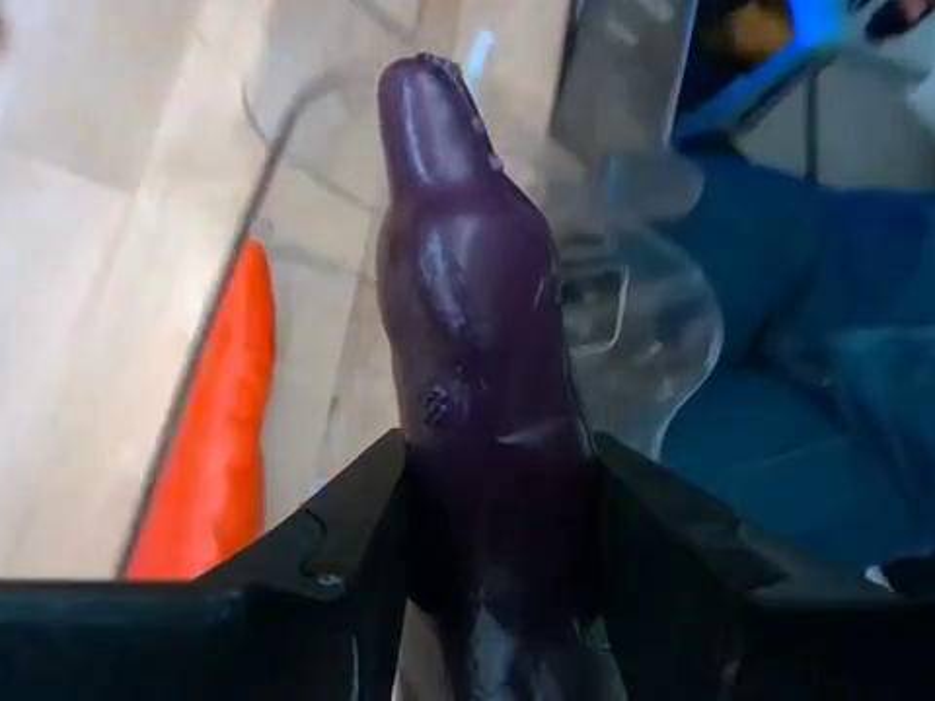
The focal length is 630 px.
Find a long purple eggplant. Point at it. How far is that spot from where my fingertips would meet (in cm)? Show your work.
Where the fingertips would meet: at (484, 467), depth ≈ 11.0 cm
Long purple eggplant: at (501, 464), depth ≈ 8.7 cm
Ahead = object depth − fingertip depth = 8.7 − 11.0 = -2.3 cm
Right of the fingertips ≈ 0.0 cm
Down from the fingertips ≈ -0.4 cm
Total distance = √(ahead² + right² + down²) = √((-2.3)² + 0.0² + (-0.4)²) = 2.3 cm
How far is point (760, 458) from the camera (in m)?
0.541
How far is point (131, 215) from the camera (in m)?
0.236
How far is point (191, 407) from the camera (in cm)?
22.5
